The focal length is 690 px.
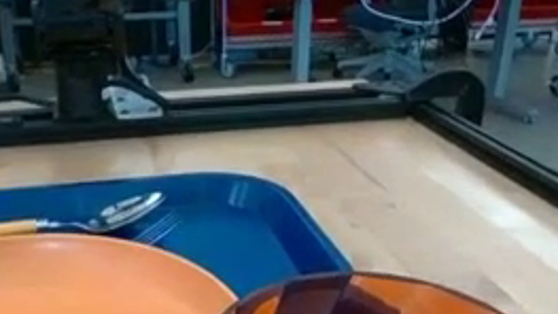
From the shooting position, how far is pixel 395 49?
4131mm

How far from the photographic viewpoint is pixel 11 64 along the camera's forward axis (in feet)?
11.50

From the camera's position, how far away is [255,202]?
0.53m

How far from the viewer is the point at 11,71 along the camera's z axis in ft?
11.48

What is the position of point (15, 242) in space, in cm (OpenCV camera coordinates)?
(-16.4, 5.3, 40.5)

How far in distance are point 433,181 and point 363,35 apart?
3633 mm

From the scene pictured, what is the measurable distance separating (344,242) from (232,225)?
0.272 ft

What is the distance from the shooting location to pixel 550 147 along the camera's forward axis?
10.996 ft

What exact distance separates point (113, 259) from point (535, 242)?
29.9 cm

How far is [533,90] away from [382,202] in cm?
395.1

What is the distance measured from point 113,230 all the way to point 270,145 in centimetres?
23.7

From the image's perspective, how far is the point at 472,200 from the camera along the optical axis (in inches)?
22.50

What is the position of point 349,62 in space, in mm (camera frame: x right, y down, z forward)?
(381, -532, 4153)

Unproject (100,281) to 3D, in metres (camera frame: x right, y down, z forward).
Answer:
(-0.105, 0.072, 0.385)

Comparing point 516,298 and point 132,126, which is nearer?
point 516,298

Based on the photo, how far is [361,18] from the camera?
404.2 centimetres

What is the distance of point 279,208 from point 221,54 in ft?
13.29

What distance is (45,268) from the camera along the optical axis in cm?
39.9

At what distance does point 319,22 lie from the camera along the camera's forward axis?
13.433 feet
